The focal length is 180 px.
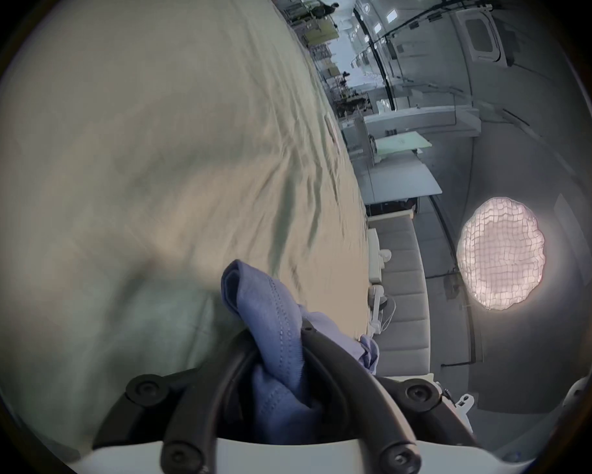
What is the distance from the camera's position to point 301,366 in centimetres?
6.7

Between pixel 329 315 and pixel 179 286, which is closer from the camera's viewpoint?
pixel 179 286

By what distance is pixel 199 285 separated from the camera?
0.298ft

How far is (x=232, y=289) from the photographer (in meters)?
0.091

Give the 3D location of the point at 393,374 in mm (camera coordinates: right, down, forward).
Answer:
(531, 731, 714)

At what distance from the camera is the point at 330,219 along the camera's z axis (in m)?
0.362

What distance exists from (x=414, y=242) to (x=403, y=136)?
13.164 feet

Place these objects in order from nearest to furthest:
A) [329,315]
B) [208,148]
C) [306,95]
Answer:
[208,148]
[329,315]
[306,95]

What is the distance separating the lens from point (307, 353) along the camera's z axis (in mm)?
69

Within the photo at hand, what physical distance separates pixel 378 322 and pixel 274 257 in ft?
2.872

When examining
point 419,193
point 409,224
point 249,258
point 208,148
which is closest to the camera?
point 208,148

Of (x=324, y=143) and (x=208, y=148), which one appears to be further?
(x=324, y=143)

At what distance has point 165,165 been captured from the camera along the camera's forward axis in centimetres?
7.8

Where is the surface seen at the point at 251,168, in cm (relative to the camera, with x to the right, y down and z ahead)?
(-3.8, -6.0, 15.0)

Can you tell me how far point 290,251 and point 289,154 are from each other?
12.7 centimetres

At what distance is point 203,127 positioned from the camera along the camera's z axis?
0.337 feet

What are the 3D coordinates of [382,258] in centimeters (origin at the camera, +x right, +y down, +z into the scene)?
(49.5, 12.0, 97.6)

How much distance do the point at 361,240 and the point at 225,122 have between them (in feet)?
2.663

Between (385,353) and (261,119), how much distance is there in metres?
1.130

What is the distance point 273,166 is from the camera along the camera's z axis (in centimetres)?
18.4

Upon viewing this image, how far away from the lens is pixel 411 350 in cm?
74.9

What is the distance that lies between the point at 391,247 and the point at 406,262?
0.529ft

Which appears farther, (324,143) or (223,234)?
(324,143)
